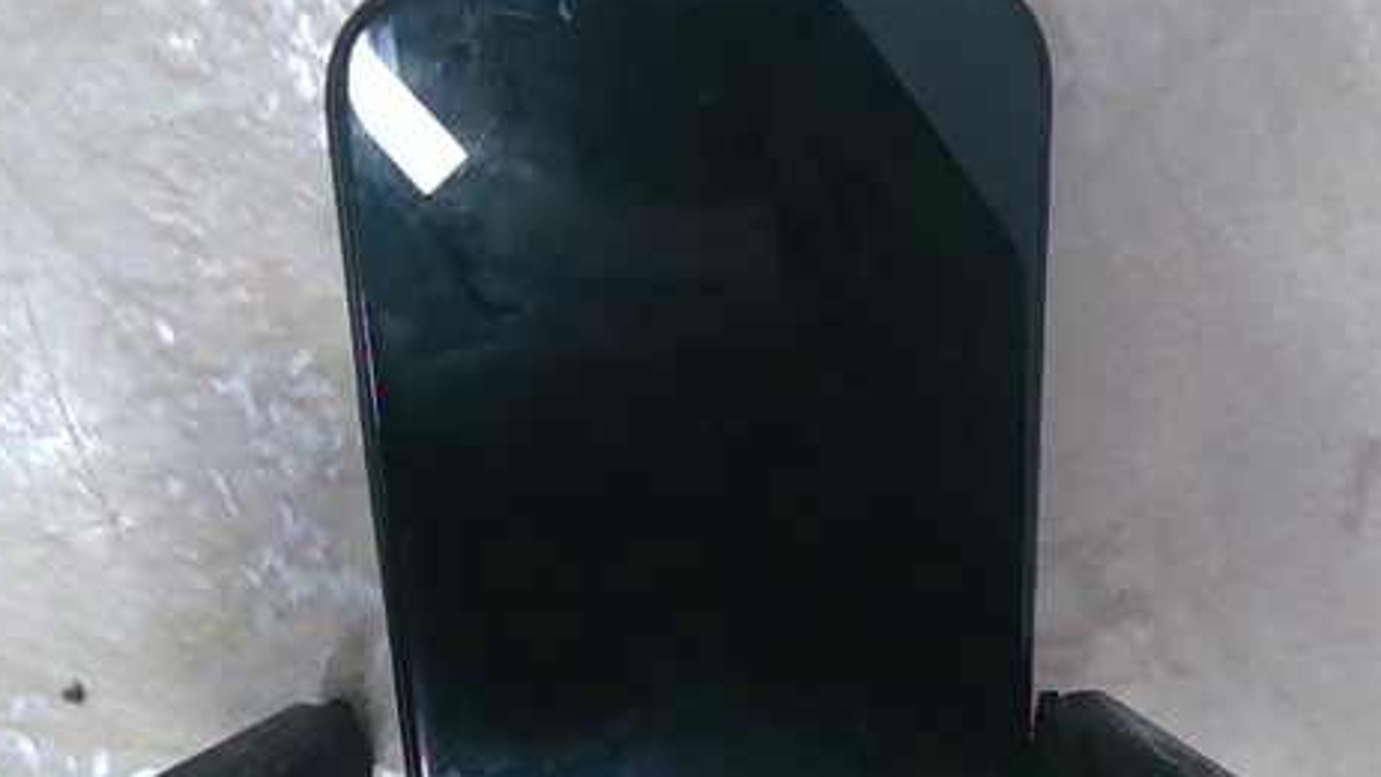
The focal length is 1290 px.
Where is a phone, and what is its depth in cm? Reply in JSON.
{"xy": [689, 171], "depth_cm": 12.8}
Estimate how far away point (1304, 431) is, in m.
0.151
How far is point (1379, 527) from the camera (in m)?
0.155
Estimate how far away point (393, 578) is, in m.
0.137
